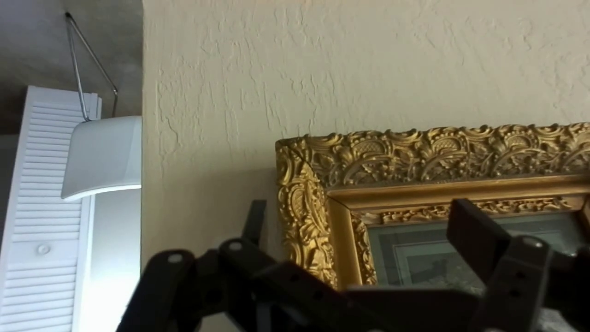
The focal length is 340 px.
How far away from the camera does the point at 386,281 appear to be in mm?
243

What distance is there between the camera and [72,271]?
151.6cm

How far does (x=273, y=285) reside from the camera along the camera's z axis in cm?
8.8

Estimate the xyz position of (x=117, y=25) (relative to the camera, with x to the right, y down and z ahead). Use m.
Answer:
(-0.798, -0.634, 1.503)

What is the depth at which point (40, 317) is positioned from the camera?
1.40 metres

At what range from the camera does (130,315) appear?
8.4cm

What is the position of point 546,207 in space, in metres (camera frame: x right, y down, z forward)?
(0.193, 0.031, 0.262)

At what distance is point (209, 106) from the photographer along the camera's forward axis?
30.5 cm

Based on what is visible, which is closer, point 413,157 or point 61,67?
point 413,157

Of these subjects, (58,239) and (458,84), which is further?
(58,239)

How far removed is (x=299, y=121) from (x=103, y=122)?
4.198 feet

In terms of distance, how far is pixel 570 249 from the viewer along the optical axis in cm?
25.5

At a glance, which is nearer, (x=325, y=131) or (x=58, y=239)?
(x=325, y=131)

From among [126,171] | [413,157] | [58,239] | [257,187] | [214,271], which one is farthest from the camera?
[58,239]

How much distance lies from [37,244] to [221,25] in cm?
163.9

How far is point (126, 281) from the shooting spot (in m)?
1.67

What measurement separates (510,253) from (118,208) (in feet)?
6.47

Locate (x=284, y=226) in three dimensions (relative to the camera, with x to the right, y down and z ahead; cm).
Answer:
(-0.9, 3.7, 21.7)

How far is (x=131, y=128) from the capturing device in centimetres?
130.2

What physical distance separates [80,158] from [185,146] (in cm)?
115.5

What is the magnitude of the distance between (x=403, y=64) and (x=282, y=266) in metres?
0.30

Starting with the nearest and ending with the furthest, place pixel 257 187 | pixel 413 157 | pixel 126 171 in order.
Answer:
pixel 413 157
pixel 257 187
pixel 126 171

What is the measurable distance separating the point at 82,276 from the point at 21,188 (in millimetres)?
492
